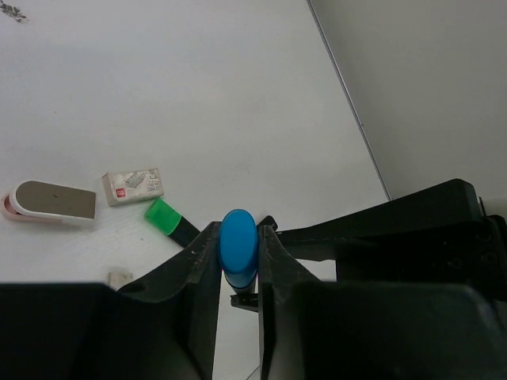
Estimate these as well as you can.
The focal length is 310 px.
For the tiny beige eraser seen at (125, 188), the width is 30 millimetres.
The real-world distance between the tiny beige eraser seen at (125, 188) and the green-ended highlighter seen at (161, 214) is approximately 43 millimetres.
A ruler laid along the tiny beige eraser seen at (125, 188) would read about 54 millimetres.
The blue highlighter seen at (238, 239) sits 121 millimetres from the camera.
